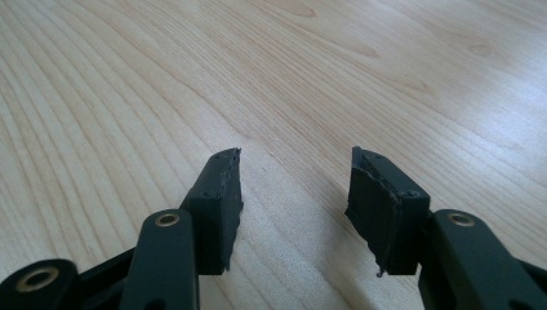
Tell me if the wooden table at (323, 78) is farther away than the surface at (101, 195).
yes
Tell me if the surface at (370, 280) is farther away than the surface at (343, 38).
no
how far away is the surface at (156, 213) from the camera in this shot
Maybe 0.066 meters.
